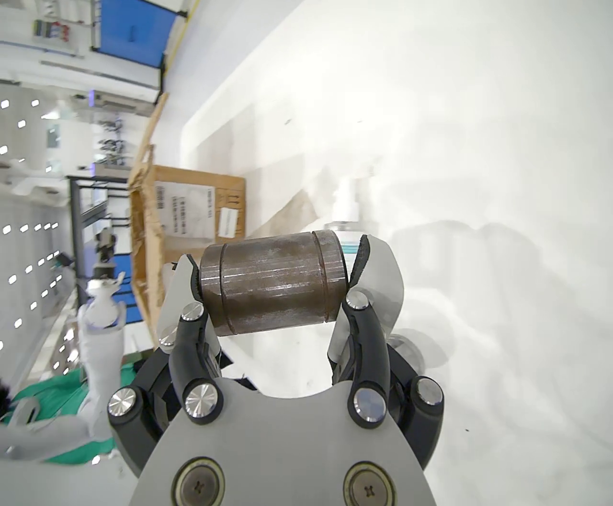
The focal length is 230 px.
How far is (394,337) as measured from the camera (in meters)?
0.20

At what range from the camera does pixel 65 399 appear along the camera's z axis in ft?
2.62

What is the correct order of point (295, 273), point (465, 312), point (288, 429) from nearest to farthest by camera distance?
point (288, 429) → point (295, 273) → point (465, 312)

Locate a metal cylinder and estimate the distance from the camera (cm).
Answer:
(273, 283), 10.8 cm

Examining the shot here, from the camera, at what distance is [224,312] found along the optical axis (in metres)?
0.11

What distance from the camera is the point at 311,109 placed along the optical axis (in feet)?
0.90

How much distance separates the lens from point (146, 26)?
9.916ft

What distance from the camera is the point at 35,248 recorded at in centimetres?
454.5

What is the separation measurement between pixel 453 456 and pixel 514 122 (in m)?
0.25

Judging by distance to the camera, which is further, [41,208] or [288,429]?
[41,208]

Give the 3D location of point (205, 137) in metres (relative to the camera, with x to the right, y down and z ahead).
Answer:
(-0.211, -0.266, 0.553)

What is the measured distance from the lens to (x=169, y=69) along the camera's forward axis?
3654 millimetres

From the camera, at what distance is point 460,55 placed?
5.92 inches

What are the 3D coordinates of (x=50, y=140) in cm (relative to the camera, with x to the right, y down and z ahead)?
(-469.4, -211.5, 419.4)

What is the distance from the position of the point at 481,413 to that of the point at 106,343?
0.81 m

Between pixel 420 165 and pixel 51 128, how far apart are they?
21.676ft

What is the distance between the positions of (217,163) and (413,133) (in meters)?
0.42

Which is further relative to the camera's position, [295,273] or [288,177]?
[288,177]
